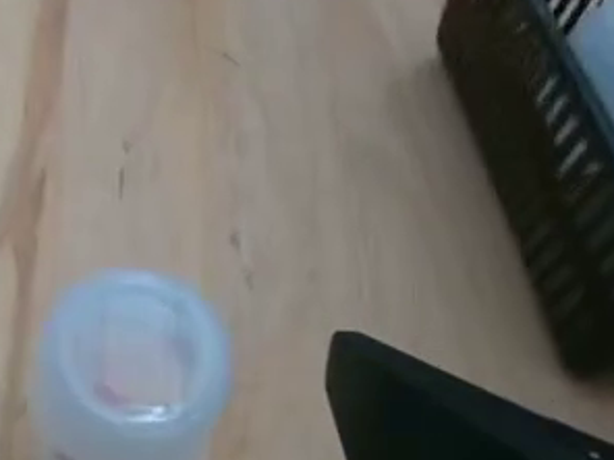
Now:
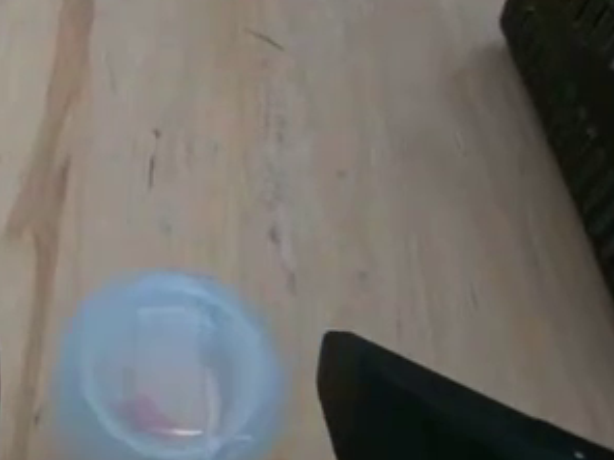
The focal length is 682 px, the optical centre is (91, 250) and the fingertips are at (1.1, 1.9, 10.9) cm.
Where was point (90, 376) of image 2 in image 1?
[74, 362]
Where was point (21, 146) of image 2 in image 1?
[0, 160]
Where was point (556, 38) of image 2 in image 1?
[482, 57]
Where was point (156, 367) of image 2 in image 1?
[127, 354]
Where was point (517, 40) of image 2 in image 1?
[451, 58]
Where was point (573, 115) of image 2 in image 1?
[499, 127]
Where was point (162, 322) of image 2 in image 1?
[133, 316]
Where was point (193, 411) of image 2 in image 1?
[160, 388]
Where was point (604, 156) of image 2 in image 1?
[527, 164]
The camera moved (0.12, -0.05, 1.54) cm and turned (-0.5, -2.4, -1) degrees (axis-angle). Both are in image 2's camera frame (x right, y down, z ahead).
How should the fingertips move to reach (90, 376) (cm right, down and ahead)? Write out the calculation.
In image 1: (74, 362)
Lens distortion: small
Without the rotation = (74, 362) rotated by (0.5, 2.4, 1) degrees = (101, 356)
Shift in y = 356 - 376 = -20 px
Pixels from centre = 356 - 250 = 106 px
Depth = (focal length · move down - pixels from centre · move ahead) / shift = (682 · (-0.05) - 106 · 1.54) / (-20) = (-34.1 - 163.24) / (-20) = -197.34 / (-20) = 9.9 cm
Right of the camera = (x - centre x) · depth / focal length = (90 - 91) · 9.9 / 682 = 0.0 cm
Down from the camera = (y - centre y) · depth / focal length = (376 - 250) · 9.9 / 682 = 1.8 cm
From the fingertips = (right, down, depth) - fingertips = (0.0, 1.8, 9.9) - (1.1, 1.9, 10.9) = (-1.1, -0.1, -1.0) cm
Is that point where the fingertips would close? yes
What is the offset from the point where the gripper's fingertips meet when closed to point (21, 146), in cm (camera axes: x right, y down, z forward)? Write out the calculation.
In image 1: (0, 160)
Lens distortion: small
Without the rotation = (0, 160) rotated by (0.5, 2.4, 1) degrees = (30, 153)
Shift in x = 30 - 21 = 9 px, too small to triangulate
Depth ≈ 19.0 cm
Right of the camera = (x - centre x) · depth / focal length = (21 - 91) · 19.0 / 682 = -2.0 cm
Down from the camera = (y - centre y) · depth / focal length = (146 - 250) · 19.0 / 682 = -2.9 cm
From the fingertips = (right, down, depth) - fingertips = (-2.0, -2.9, 19.0) - (1.1, 1.9, 10.9) = (-3.1, -4.8, 8.1) cm
Is that point where the fingertips would close? no
